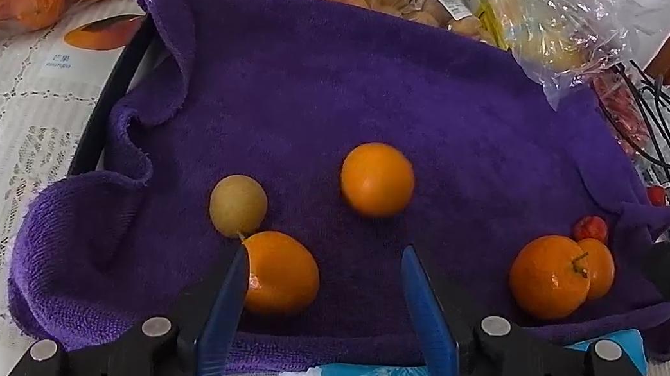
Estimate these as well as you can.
From the camera's view, relative to the small oval orange fruit at (548, 271), the smaller orange fruit at (376, 175) is on the left.
The smaller orange fruit at (376, 175), when compared with the purple towel at (273, 83) in the photo, sits on the right.
the on-screen vertical direction for getting the purple towel at (273, 83) to the smaller orange fruit at (376, 175) is down
In this shot, the vertical image direction of the smaller orange fruit at (376, 175) with respect to the small oval orange fruit at (548, 271) is up.
